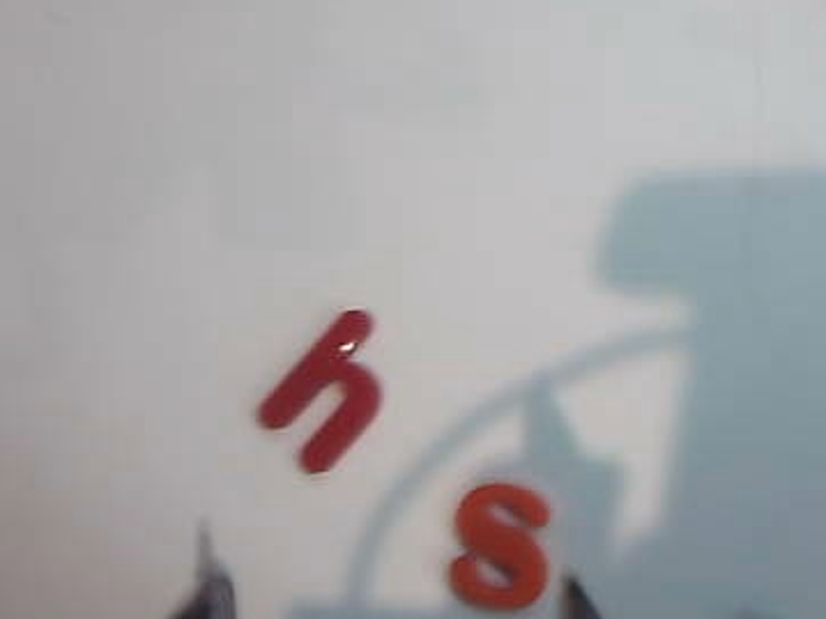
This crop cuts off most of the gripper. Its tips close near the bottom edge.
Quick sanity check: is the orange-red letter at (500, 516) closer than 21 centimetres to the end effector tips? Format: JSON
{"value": true}

